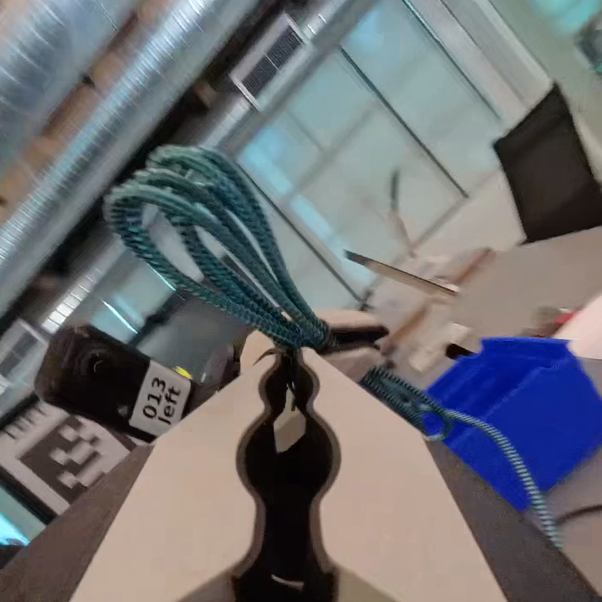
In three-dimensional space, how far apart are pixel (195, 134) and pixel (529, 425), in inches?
189 in
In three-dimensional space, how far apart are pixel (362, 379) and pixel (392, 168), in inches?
215 in
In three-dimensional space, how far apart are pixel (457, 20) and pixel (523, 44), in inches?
27 in
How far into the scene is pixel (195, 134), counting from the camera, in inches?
189 in
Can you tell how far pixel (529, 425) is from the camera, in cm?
43 cm
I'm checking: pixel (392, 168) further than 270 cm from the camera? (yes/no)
Yes
